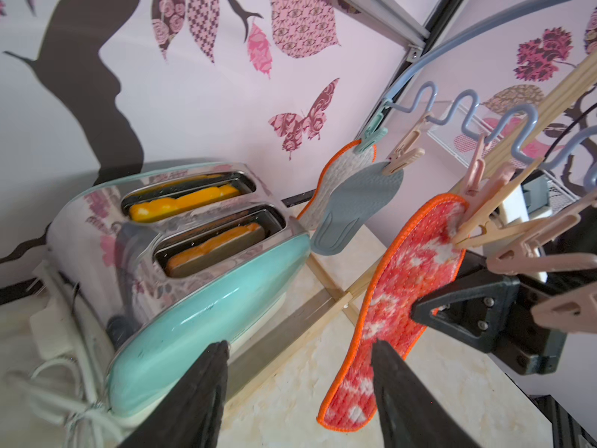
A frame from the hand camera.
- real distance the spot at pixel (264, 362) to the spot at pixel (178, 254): 0.236 metres
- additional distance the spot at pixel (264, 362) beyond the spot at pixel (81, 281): 0.167 metres
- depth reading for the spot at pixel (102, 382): 0.210 metres
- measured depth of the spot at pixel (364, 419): 0.256 metres
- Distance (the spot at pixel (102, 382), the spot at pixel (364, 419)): 0.241 metres
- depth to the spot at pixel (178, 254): 0.230 metres
